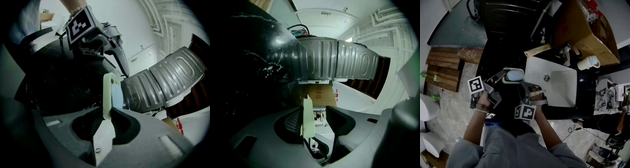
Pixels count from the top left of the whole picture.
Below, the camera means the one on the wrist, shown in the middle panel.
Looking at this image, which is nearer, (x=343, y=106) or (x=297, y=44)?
(x=297, y=44)

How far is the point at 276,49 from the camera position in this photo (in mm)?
57

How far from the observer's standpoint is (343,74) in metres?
0.622

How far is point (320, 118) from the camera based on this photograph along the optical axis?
388 mm

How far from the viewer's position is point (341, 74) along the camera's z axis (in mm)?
622

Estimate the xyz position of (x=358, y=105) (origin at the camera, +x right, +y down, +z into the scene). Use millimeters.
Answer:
(1248, 654, 1117)

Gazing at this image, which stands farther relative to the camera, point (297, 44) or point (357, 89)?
point (357, 89)

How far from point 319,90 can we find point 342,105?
942 mm

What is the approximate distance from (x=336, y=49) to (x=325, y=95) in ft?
2.046

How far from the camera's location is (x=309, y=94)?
2.446 feet

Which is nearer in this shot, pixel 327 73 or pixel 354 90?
pixel 327 73

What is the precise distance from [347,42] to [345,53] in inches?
5.82

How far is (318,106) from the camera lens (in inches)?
19.00

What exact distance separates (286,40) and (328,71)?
0.581m

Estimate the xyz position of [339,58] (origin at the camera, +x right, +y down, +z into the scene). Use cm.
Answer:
(28.4, -30.2, 53.0)

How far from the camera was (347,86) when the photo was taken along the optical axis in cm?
210.6

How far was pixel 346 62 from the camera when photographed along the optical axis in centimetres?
54.7
